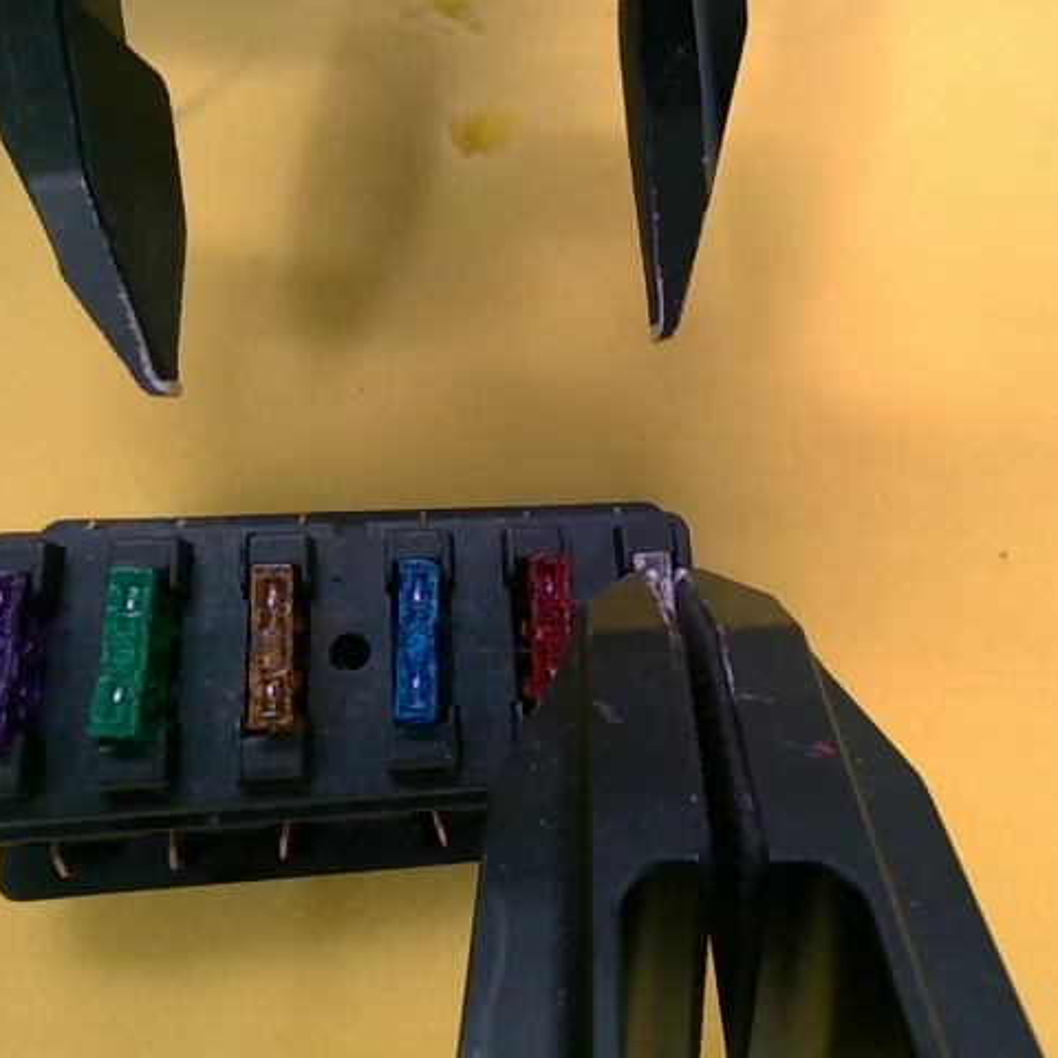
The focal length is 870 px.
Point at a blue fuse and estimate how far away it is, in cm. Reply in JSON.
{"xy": [419, 578], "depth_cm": 10.3}
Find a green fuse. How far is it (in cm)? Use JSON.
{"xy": [131, 695], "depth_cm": 9.5}
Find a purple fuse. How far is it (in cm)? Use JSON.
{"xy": [3, 649], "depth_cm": 9.6}
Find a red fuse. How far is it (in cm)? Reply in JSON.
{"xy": [552, 578], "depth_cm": 10.7}
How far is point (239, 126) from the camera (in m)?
0.165
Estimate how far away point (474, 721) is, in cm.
10.0
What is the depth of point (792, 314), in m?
0.147
